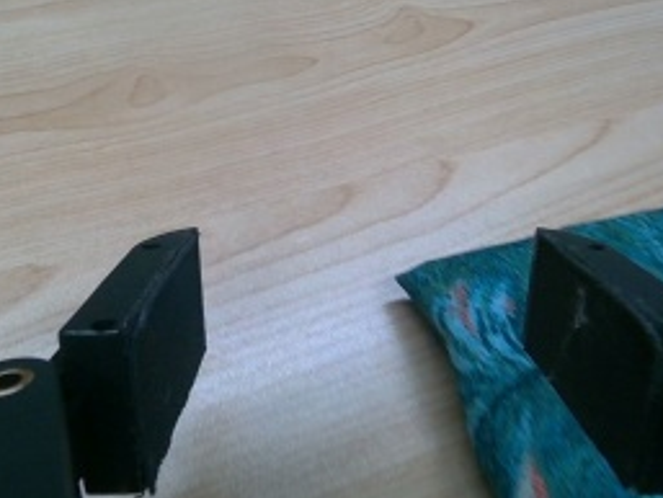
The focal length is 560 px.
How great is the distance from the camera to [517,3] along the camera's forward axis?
0.228 m

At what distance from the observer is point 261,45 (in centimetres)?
19.4

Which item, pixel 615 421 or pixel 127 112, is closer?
pixel 615 421

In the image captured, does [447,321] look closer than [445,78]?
Yes

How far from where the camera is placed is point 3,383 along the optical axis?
65 mm

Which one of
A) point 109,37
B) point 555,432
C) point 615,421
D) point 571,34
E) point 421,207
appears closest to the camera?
point 615,421

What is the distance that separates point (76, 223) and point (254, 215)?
0.047m

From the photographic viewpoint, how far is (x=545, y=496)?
109 millimetres

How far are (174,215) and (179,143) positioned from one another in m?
0.027

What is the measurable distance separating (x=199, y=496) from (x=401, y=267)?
7.4cm

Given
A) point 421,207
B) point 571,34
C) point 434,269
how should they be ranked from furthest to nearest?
point 571,34 > point 421,207 > point 434,269

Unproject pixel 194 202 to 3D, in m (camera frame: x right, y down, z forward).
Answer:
(-0.038, -0.013, 0.154)

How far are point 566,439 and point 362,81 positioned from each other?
128 millimetres

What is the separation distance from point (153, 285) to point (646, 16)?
0.243 meters

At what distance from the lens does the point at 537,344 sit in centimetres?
9.0

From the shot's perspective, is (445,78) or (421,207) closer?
(421,207)

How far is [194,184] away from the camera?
0.515 feet

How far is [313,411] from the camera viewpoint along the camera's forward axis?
12.7 cm

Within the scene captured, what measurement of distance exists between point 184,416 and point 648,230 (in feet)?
0.396

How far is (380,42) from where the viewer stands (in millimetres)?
203

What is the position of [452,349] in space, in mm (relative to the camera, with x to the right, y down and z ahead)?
(27, 23, 129)

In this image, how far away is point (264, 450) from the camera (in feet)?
0.395

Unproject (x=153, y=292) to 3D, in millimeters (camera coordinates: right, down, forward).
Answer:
(-24, 6, 74)
